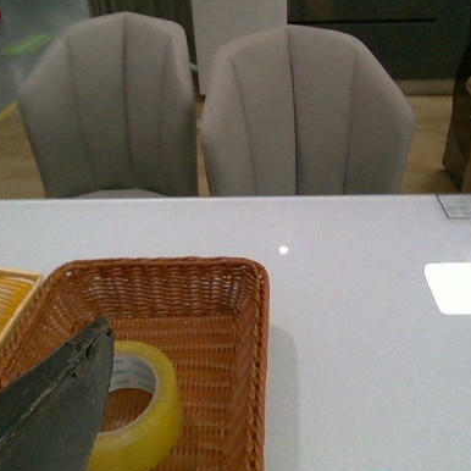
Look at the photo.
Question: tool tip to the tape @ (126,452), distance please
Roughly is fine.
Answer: 34 centimetres

